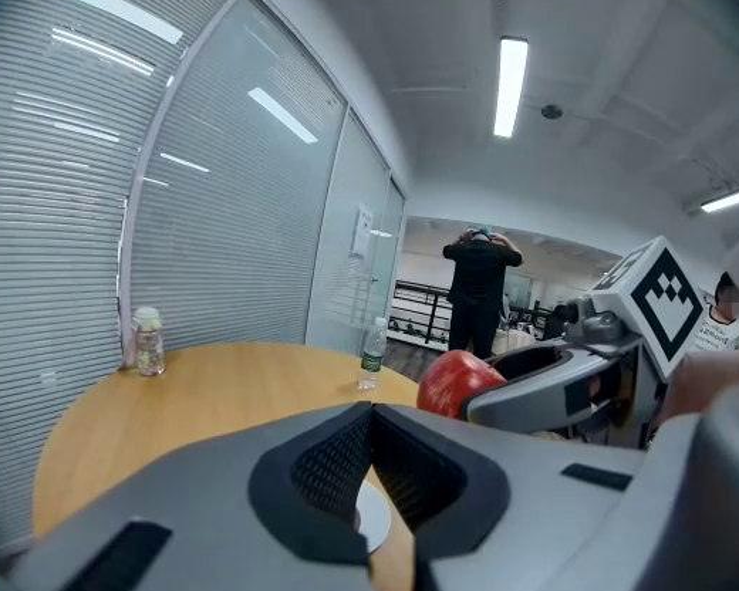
Am I right that the red apple at [456, 381] is closer to the camera than the spot at pixel [337, 186], or not? Write 1 for yes and 0 for no.

1

How far is the spot at pixel [530, 205] from me, looking through this camera, in centimetres?

254 cm

Please report the distance between the lens and the spot at pixel [402, 334]. Answer in centimetres.

348 cm

